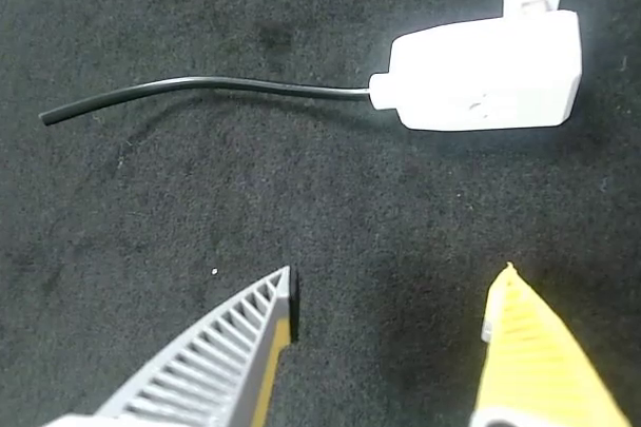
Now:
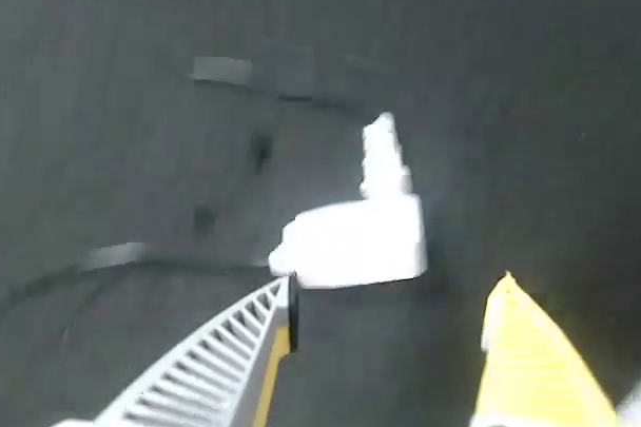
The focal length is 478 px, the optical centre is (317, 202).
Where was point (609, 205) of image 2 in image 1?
out of view
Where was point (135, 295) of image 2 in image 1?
[193, 130]
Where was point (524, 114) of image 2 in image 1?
out of view
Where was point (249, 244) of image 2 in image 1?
[337, 74]
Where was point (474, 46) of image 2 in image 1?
out of view
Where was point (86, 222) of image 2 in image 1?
[134, 41]
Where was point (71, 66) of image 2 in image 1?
out of view
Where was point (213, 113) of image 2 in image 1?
out of view
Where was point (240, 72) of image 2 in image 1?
out of view
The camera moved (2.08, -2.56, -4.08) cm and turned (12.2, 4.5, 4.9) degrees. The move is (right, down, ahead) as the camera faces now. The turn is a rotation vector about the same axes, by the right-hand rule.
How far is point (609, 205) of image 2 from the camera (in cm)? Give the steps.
Same point in image 1: out of view, so can't triangulate
Estimated depth ≈ 17.7 cm
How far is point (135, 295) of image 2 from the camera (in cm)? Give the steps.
Same point in image 1: (193, 130)
Lens distortion: small
Corrected for the turn = (193, 130) rotated by (-12.2, -4.5, -4.9) degrees = (151, 244)
Disparity in y = 244 - 295 = -51 px
Pixels from centre = 244 - 202 = 42 px
Depth = (focal length * move down - pixels from centre * move ahead) / disparity = (478 * (-2.56) - 42 * (-4.08)) / (-51) = (-1223.68 - (-171.36)) / (-51) = -1052.32 / (-51) = 20.6 cm
